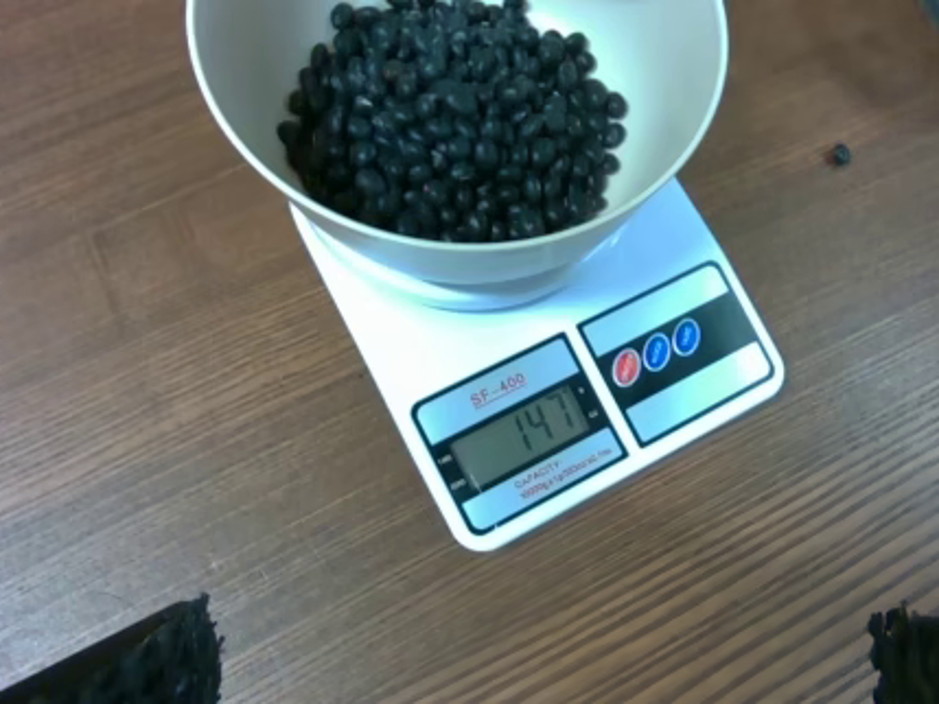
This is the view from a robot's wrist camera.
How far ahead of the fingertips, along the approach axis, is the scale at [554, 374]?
About 18.3cm.
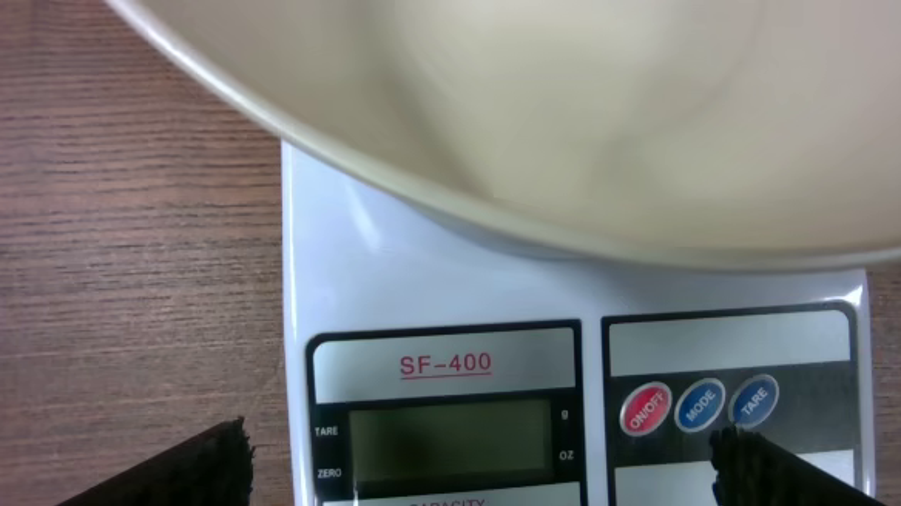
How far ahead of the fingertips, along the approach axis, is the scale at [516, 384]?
About 3.0cm.
